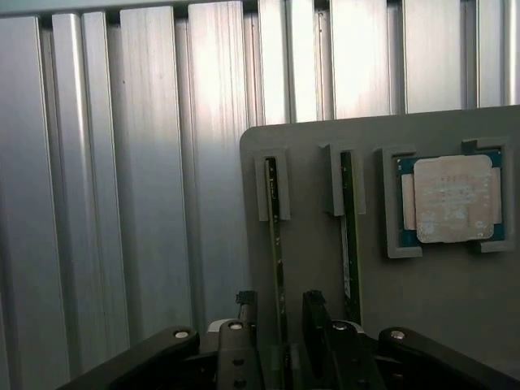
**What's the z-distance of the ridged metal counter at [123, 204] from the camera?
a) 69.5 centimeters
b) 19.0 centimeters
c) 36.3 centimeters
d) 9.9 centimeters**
b)

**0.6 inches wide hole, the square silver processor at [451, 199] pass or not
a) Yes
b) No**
b)

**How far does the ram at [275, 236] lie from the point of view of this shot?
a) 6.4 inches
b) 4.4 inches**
a)

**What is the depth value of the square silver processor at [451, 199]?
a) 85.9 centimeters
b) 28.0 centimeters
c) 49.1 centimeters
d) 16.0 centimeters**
d)

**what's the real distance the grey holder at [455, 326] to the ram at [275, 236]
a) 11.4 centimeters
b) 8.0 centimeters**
a)

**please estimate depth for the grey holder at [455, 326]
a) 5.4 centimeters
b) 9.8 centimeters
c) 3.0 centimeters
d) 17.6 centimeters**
d)

